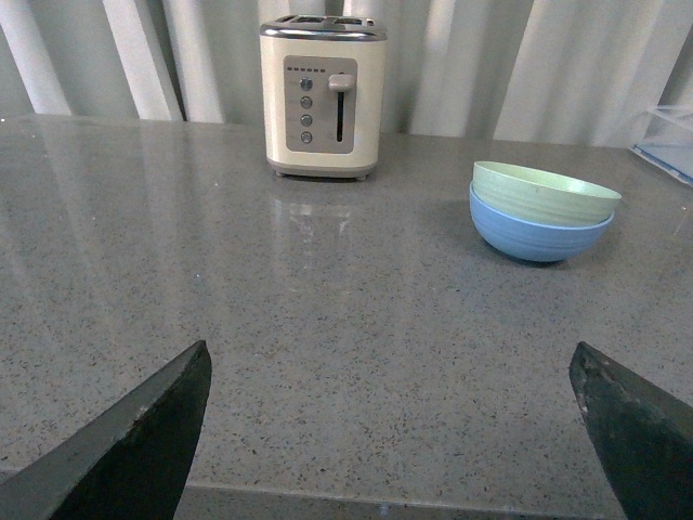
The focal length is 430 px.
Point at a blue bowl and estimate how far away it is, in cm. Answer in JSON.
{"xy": [521, 238], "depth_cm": 38.1}
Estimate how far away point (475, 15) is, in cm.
67.6
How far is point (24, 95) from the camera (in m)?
0.809
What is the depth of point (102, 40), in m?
0.756
